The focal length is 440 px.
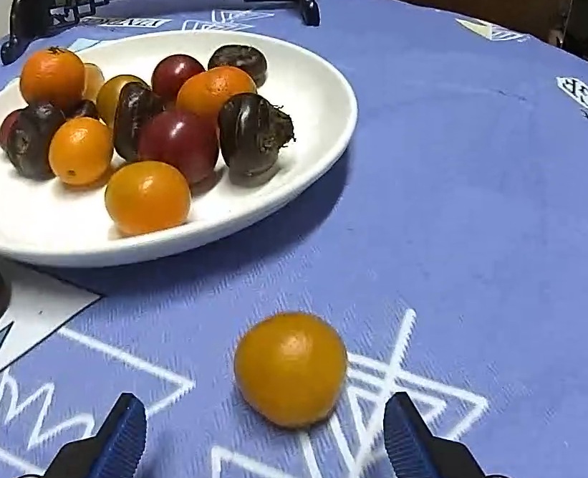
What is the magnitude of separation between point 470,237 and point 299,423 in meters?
0.132

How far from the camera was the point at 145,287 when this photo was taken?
182 mm

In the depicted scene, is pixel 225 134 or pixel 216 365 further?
pixel 225 134

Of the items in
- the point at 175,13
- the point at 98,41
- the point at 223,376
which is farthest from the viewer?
the point at 175,13

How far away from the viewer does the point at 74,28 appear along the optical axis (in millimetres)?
488

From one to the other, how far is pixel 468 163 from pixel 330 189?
0.311ft

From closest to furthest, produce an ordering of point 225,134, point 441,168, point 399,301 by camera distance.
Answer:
point 399,301
point 225,134
point 441,168

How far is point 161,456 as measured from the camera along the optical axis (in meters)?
0.129

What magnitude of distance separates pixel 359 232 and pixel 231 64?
16.2 centimetres

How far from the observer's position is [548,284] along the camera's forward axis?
0.616ft

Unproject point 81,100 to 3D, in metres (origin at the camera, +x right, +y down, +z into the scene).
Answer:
(-0.133, -0.092, 0.249)

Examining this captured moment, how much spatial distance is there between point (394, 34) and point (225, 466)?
0.460 metres

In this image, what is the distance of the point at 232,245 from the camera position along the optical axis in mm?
201

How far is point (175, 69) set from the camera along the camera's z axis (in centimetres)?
25.5

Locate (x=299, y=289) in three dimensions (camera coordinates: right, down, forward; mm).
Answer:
(2, 21, 183)

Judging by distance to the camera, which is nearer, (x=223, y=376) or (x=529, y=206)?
(x=223, y=376)

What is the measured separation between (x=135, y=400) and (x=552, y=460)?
0.476 feet

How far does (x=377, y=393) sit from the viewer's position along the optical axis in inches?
5.89

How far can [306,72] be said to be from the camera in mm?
288

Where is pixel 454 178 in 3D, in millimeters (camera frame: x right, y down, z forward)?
(94, -37, 245)

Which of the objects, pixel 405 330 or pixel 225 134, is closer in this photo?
pixel 405 330

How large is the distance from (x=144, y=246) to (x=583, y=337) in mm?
190

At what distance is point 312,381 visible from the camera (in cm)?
12.4
